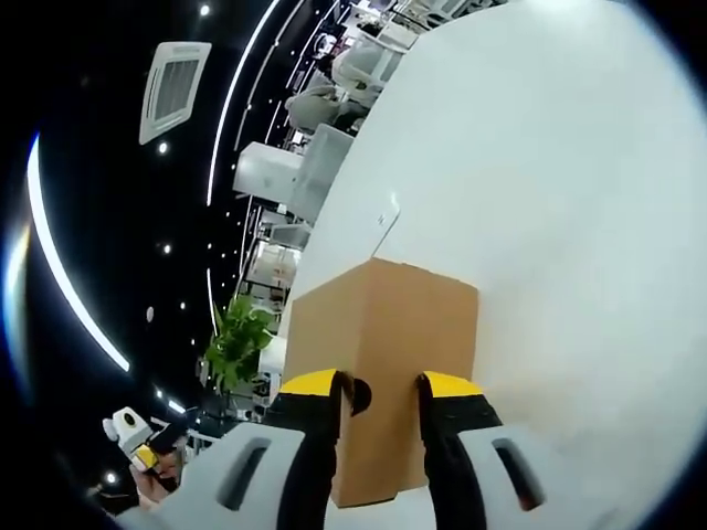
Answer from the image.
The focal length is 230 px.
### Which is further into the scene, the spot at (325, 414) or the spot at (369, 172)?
Looks like the spot at (369, 172).

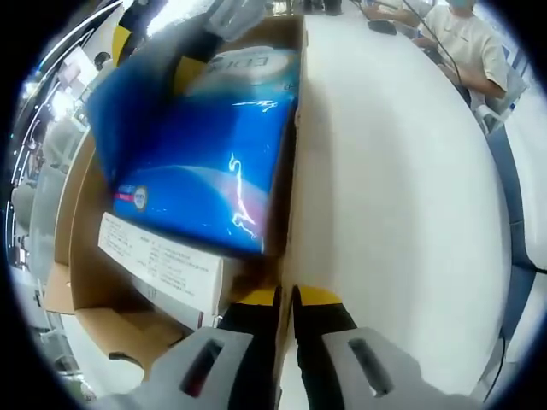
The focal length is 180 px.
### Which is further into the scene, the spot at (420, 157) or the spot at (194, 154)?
Looks like the spot at (420, 157).

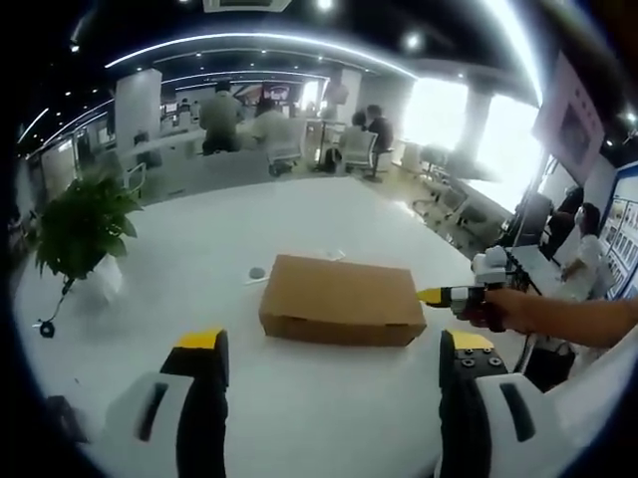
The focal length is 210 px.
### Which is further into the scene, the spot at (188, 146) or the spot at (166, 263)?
Looks like the spot at (188, 146).

